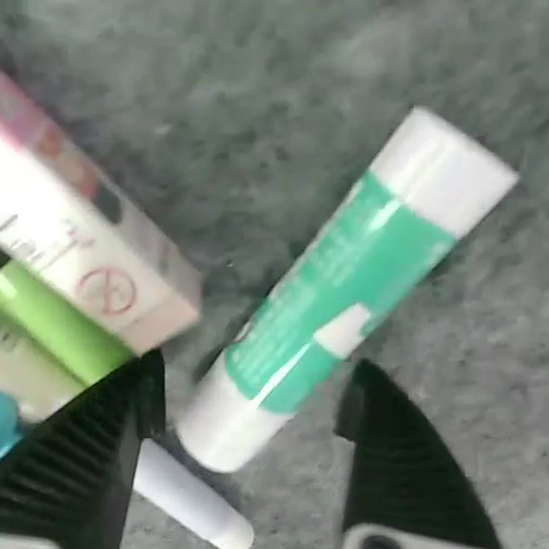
**Question:** I'd like the distance from the camera to the pink box. Reply in plain English.
**Answer:** 3.4 inches, roughly.

**Question:** In this image, is the tube narrower than 0.34 inches?
**Answer:** Nope.

**Question:** What is the depth value of the tube? Reply in plain English.
**Answer:** The tube sits about 3.8 inches away.

